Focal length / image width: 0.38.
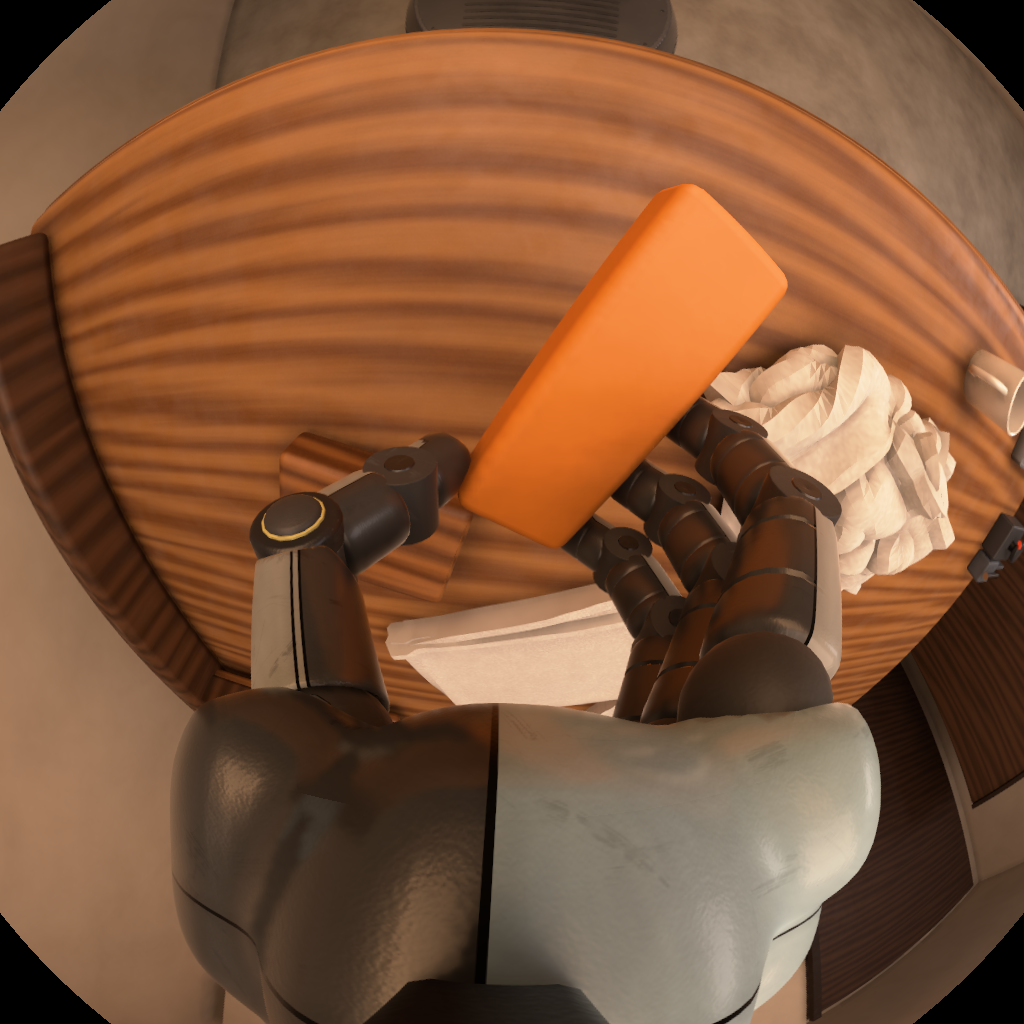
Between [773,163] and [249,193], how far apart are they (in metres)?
0.415

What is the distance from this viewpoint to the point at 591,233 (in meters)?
0.226

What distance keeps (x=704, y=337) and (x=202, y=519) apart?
562 millimetres

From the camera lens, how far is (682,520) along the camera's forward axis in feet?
0.401

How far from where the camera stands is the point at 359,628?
0.081 metres

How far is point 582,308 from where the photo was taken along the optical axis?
0.349 ft

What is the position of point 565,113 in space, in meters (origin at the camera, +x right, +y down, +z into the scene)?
(0.037, -0.275, 0.168)

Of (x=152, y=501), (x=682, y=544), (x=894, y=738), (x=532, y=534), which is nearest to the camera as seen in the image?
(x=682, y=544)

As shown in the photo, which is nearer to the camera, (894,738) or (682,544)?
(682,544)

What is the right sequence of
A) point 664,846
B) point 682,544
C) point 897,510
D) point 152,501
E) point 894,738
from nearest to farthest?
1. point 664,846
2. point 682,544
3. point 897,510
4. point 152,501
5. point 894,738

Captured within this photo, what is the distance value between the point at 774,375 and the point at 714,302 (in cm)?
20.7

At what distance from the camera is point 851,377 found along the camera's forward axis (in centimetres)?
20.4

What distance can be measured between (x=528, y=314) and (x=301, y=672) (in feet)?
0.903

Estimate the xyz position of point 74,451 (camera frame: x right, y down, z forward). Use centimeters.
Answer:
(-60.4, -8.4, 29.0)

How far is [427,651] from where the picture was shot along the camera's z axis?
463 millimetres

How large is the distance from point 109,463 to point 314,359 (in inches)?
16.90

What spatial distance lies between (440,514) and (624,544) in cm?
19.8

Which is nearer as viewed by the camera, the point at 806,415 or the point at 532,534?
the point at 532,534

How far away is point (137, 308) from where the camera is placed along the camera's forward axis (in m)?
0.235

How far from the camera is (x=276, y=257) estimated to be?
231 mm

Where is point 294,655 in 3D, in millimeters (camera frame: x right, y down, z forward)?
(-42, 28, 65)

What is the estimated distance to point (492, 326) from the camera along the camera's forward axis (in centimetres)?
27.3
